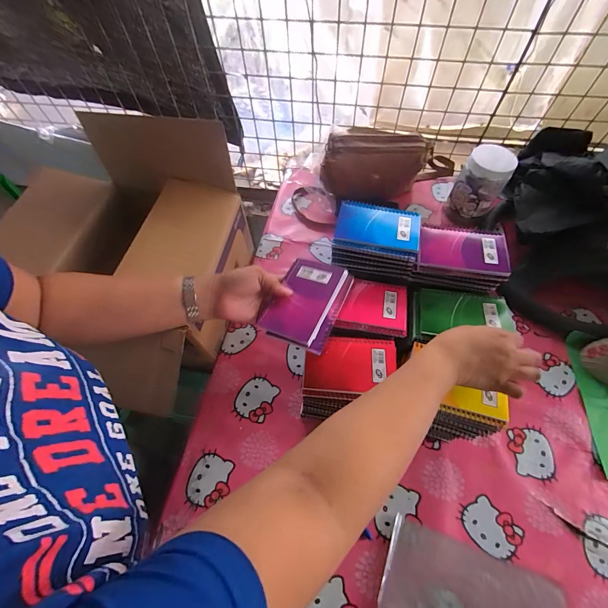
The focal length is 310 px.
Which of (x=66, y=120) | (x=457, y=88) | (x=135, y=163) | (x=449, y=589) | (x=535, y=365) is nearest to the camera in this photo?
(x=535, y=365)

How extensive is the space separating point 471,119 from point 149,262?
80.8 centimetres

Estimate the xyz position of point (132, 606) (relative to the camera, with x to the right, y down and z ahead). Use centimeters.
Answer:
(-7.8, 13.8, 14.1)

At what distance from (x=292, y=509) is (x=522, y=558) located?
1.575ft

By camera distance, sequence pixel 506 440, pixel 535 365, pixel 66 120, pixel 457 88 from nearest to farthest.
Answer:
pixel 535 365 → pixel 506 440 → pixel 457 88 → pixel 66 120

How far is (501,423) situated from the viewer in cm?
41.0

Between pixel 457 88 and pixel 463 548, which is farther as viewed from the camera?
pixel 457 88

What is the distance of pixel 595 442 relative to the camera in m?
0.535

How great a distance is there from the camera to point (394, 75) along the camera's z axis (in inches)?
28.27

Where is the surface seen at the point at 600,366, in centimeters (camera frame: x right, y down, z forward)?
(56.2, 11.8, 58.8)

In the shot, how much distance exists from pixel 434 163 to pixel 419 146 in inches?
2.96

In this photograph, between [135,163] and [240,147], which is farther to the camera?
[240,147]

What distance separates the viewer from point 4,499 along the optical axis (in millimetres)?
177

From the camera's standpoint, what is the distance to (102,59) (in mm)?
789

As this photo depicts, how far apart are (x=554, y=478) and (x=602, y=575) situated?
126 mm

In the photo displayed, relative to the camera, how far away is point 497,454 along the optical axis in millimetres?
533

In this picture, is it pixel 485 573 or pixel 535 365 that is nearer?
pixel 535 365

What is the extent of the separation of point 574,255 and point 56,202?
110.8 cm

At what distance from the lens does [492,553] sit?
0.473m

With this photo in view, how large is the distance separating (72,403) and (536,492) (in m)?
0.664

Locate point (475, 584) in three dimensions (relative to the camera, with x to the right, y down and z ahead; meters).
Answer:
(0.252, 0.413, 0.457)

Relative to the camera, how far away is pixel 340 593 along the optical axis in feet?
1.510

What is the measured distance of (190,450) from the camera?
55.3 centimetres
